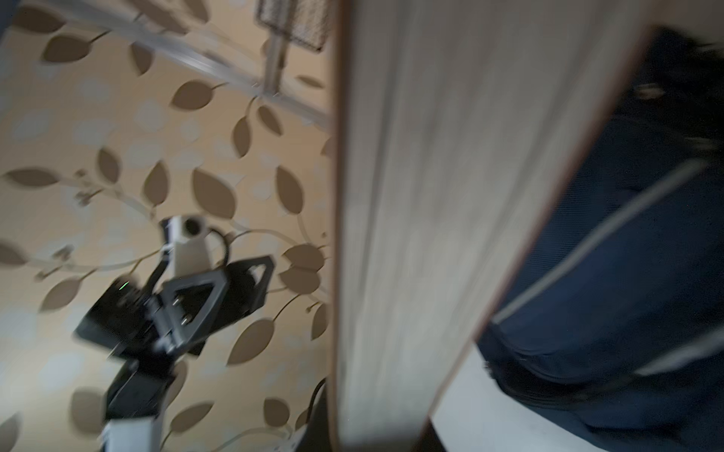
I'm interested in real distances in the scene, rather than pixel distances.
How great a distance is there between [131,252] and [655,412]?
922mm

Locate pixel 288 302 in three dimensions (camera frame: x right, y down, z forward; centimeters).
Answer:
(-24.9, 24.1, 79.8)

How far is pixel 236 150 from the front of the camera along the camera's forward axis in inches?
29.01

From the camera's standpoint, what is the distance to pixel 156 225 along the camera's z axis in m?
0.648

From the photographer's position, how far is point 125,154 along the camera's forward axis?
24.48 inches

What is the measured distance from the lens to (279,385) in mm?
786

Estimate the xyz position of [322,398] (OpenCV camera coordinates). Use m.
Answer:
(-0.013, 0.047, 0.072)

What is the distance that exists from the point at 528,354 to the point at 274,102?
0.849 m

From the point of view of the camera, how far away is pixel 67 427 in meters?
0.554

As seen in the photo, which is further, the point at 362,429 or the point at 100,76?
the point at 100,76

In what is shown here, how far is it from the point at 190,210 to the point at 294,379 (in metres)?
0.569

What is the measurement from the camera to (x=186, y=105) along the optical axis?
2.250 feet

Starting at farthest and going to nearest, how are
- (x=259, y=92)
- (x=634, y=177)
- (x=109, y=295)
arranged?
(x=259, y=92) → (x=109, y=295) → (x=634, y=177)

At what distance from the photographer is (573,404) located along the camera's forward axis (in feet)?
0.808

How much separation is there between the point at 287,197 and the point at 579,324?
736 millimetres

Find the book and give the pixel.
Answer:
[411,234]

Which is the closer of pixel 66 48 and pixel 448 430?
pixel 448 430

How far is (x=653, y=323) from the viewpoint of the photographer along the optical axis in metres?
0.214
